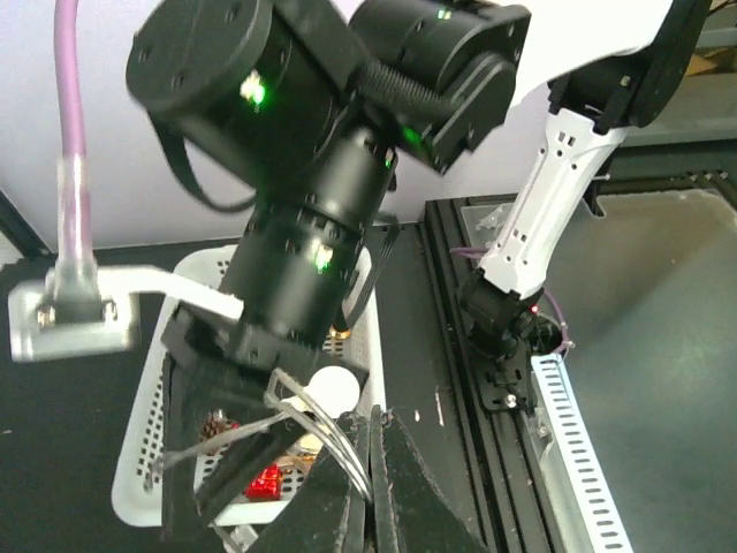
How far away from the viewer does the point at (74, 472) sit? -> 539 millimeters
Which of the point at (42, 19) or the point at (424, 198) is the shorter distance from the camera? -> the point at (42, 19)
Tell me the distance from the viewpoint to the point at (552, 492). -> 504 millimeters
